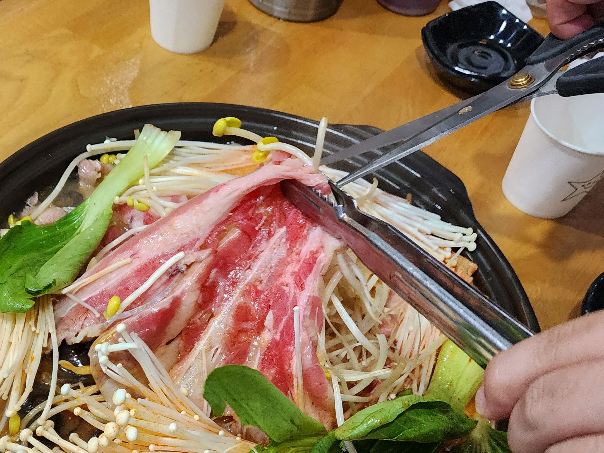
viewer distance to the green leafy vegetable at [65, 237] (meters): 0.446
